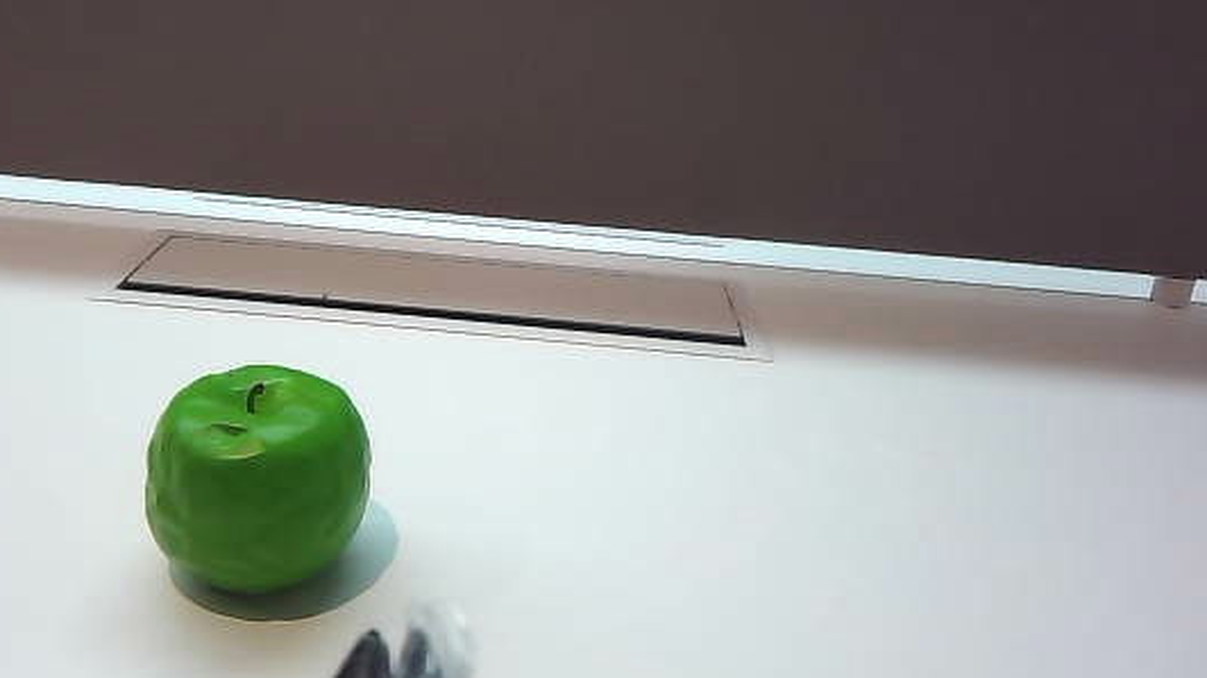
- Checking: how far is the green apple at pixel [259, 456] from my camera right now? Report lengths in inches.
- ~13.5 in
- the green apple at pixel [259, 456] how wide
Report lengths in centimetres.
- ~7.5 cm
